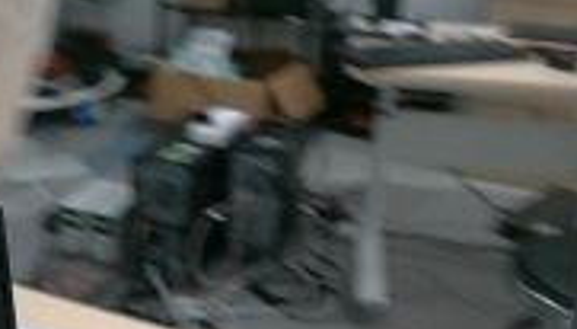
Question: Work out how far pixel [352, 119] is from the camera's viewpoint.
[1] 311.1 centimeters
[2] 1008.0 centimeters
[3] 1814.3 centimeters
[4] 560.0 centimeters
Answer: 1

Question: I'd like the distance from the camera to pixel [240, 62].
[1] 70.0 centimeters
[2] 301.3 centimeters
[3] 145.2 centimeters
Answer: 2

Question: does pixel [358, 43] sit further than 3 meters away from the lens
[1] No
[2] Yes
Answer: 1

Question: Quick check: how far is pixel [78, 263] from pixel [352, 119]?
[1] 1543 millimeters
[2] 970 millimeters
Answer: 1

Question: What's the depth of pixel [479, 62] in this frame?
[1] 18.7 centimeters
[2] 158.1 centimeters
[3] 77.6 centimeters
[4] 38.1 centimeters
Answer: 2

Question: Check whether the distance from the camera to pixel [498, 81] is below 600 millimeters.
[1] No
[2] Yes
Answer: 1

